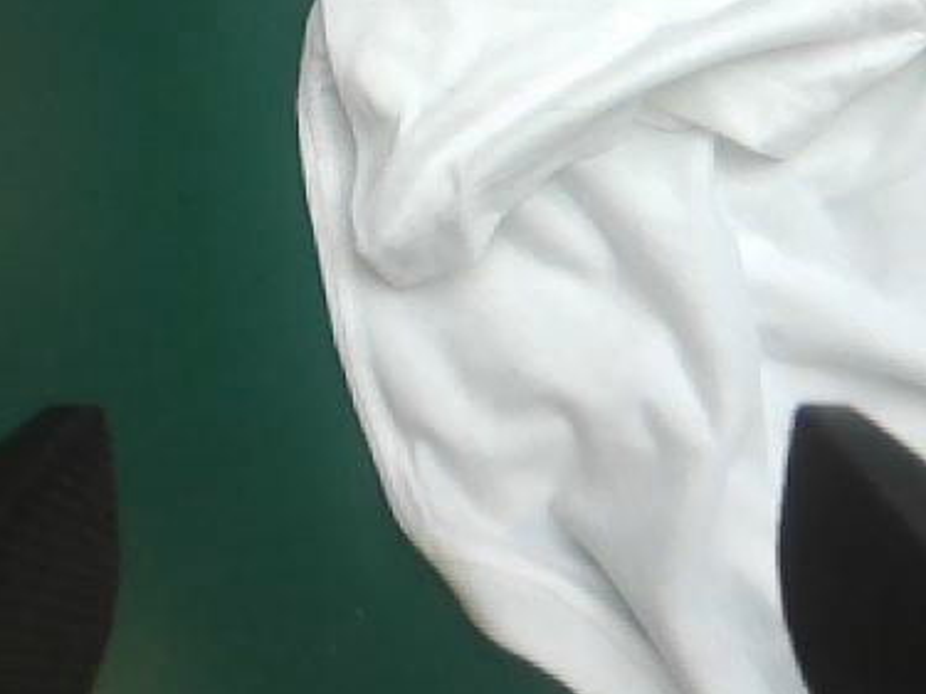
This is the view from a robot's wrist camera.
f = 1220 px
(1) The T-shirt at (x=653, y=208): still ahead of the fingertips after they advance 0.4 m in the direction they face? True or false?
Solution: False
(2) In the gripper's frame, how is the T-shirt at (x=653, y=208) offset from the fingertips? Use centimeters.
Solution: right by 6.4, down by 7.0, forward by 23.8
